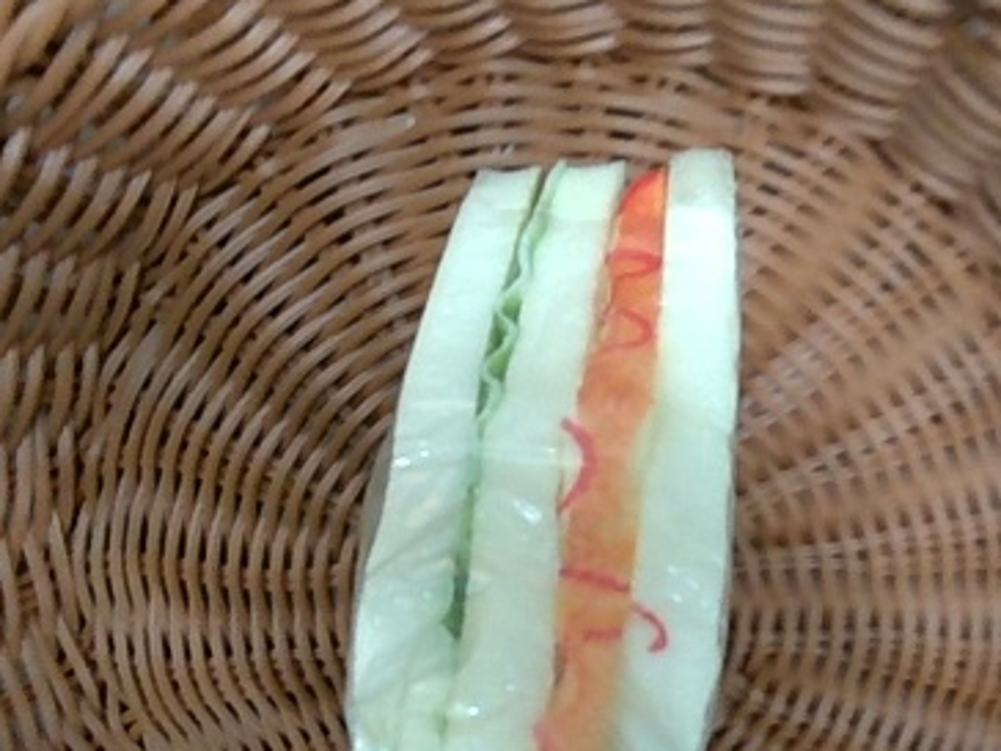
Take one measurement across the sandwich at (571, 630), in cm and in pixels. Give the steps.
Physical size ≈ 4.9 cm
Edges: (354, 616), (725, 641)
Apparent size = √((725 − 354)² + (641 − 616)²) = 372 px
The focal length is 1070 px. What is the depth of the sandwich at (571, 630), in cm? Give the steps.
Depth = focal length × physical size / apparent size = 1070 × 4.9 / 372 = 14.1 cm
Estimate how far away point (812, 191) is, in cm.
21.1
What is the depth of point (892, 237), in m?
0.212
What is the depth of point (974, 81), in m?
0.180
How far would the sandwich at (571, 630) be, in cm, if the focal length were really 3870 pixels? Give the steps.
Depth = focal length × physical size / apparent size = 3870 × 4.9 / 372 = 51.0 cm
